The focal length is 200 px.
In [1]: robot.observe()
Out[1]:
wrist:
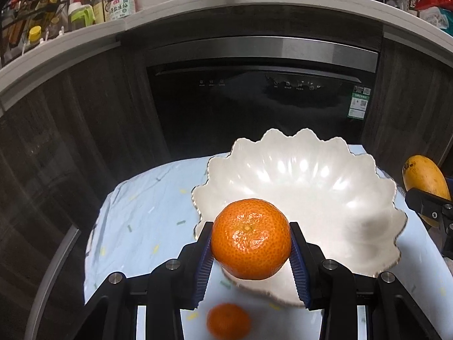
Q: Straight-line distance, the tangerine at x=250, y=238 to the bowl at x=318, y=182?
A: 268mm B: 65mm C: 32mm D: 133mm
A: A
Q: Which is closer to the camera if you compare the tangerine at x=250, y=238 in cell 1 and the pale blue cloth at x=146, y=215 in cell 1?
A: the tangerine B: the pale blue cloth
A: A
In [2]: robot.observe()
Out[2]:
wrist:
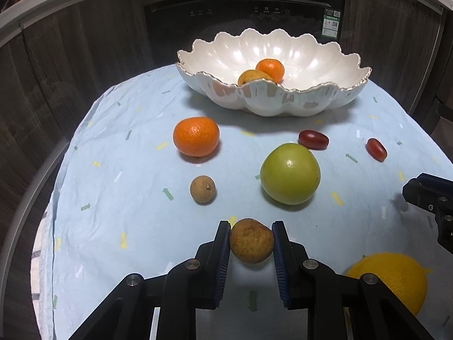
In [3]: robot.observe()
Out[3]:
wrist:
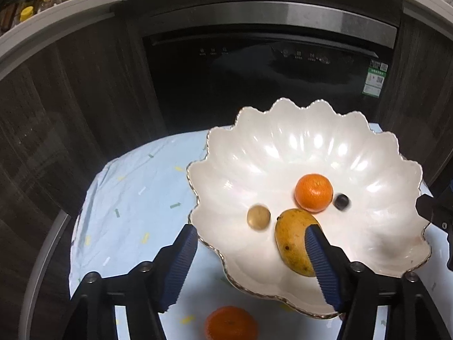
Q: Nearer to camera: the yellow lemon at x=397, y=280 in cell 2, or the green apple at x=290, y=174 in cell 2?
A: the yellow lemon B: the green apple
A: A
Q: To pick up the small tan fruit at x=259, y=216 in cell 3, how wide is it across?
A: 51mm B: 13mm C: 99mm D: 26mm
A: D
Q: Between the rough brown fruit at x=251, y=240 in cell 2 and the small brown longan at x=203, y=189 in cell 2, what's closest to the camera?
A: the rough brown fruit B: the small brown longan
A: A
